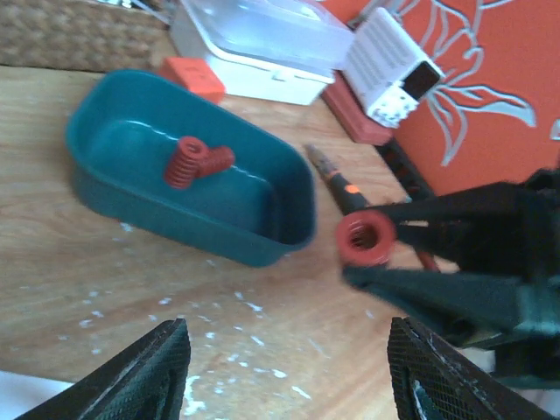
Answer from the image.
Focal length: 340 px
Prompt: Lining up with the orange block at (191, 73) — what's the left/right and up/down move for the gripper? Answer in a sentence.
Response: Translate 4.7 in left and 1.9 in up.

Prompt: Which side of the fingers is the wicker basket at (88, 35) on, and how far over? Tell me briefly.
Response: Just about 8.3 in left.

Prompt: up/down in my cam frame to face the wicker basket at (88, 35)
Answer in a sentence.
Response: Go up to aim at the wicker basket at (88, 35).

Prompt: How far does the arm still need to advance before the fingertips are even with the wicker basket at (88, 35)? Tell me briefly.
Response: Estimated 12.9 in.

Prompt: Along the direction of approach, how far does the orange block at (191, 73) lie ahead of the tips? Tell me briefly.
Response: Estimated 14.5 in.

